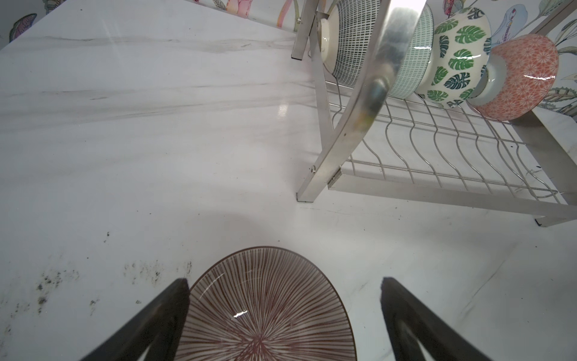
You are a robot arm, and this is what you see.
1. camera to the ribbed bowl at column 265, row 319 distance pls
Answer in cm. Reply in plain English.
About 16.4 cm from the camera.
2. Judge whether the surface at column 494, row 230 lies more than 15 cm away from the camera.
yes
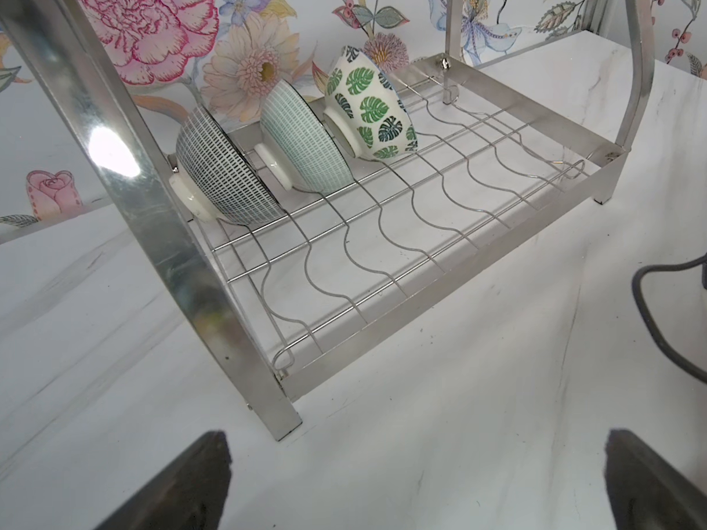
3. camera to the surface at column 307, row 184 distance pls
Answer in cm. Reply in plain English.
About 38.0 cm from the camera.
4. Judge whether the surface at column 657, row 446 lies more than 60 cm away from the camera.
no
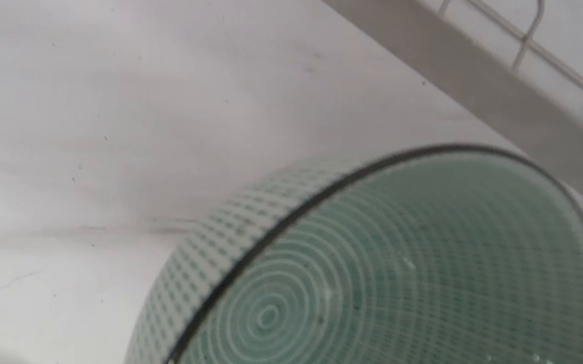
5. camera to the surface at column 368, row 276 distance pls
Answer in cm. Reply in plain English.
About 13.8 cm from the camera.
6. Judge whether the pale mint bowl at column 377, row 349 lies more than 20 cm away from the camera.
no
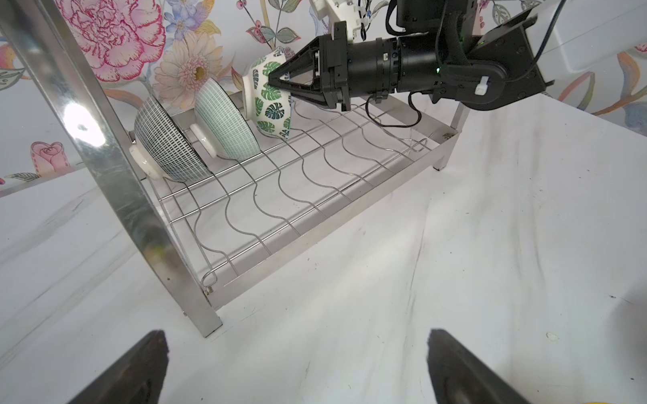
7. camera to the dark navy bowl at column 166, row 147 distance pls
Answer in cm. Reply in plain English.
About 28.2 cm from the camera.
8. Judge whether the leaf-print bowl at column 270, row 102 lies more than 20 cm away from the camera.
yes
